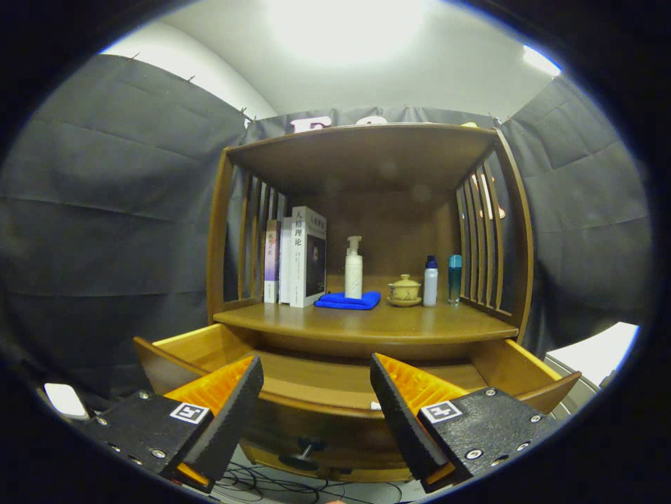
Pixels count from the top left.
Input: Between the white pump bottle located at [354, 267] and the top shelf located at [365, 143], which is further from where the shot was taken?
Output: The white pump bottle.
Input: Between the countertop located at [365, 323] and the teal bottle located at [454, 278], which is further from where the shot was taken?
Output: The teal bottle.
Input: Between the saucer located at [404, 302] and pixel [231, 252], which is further from where the shot was taken?
Output: Pixel [231, 252].
Input: Between the folded blue cloth located at [349, 301] and pixel [330, 419], which is further from where the shot was taken?
Output: The folded blue cloth located at [349, 301].
Input: Between pixel [322, 94] and pixel [145, 209], which is further from where the shot was taken?
Output: Pixel [322, 94].
